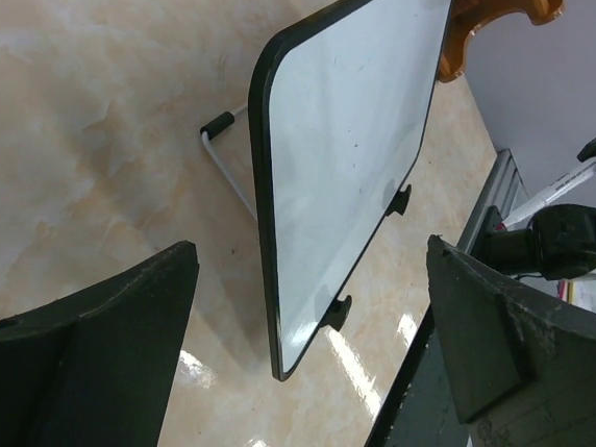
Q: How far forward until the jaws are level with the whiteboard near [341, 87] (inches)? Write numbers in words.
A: Three inches.
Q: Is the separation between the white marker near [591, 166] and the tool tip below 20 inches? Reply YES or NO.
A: YES.
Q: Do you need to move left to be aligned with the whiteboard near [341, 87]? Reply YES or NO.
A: NO.
